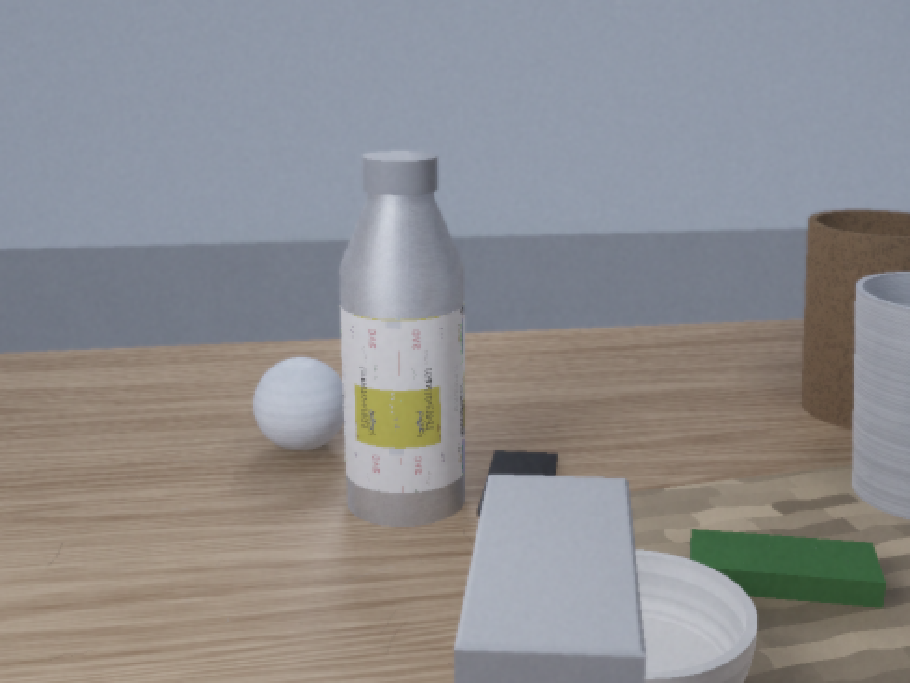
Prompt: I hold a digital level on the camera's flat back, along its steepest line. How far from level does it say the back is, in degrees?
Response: 73

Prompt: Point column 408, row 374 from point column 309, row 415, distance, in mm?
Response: 91

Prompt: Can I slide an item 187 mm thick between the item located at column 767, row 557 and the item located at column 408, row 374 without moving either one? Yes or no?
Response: No.

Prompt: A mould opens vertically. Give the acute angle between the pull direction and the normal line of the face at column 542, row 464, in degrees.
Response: 0

